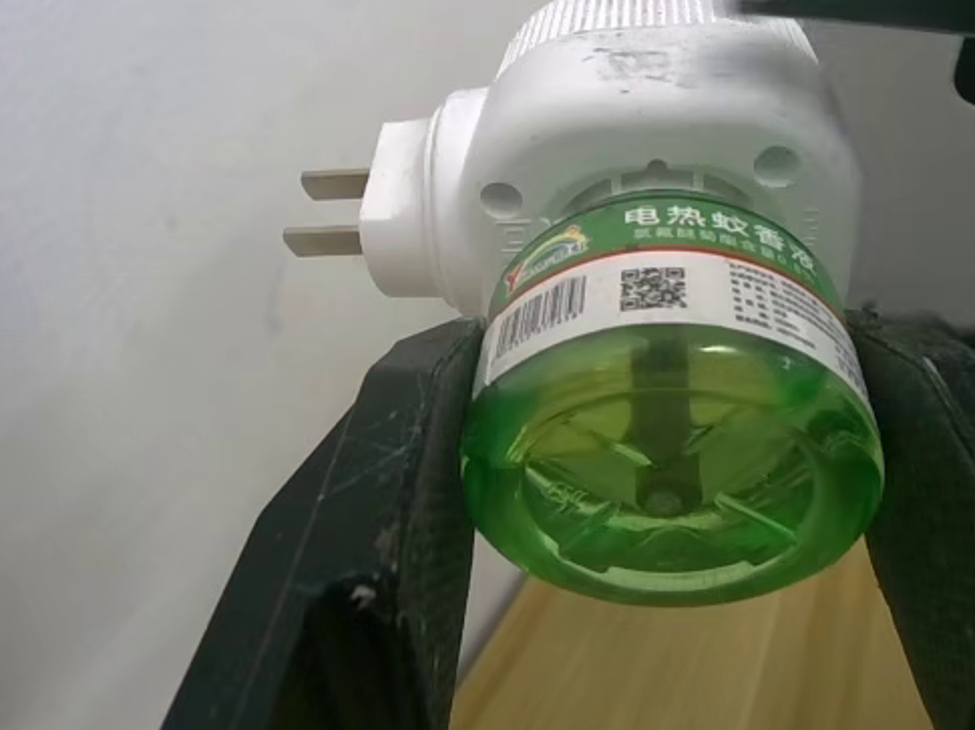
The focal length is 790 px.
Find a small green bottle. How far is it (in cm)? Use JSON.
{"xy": [670, 437], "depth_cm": 7.4}
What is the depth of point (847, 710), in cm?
25.5
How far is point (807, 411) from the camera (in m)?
0.07
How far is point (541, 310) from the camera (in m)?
0.08
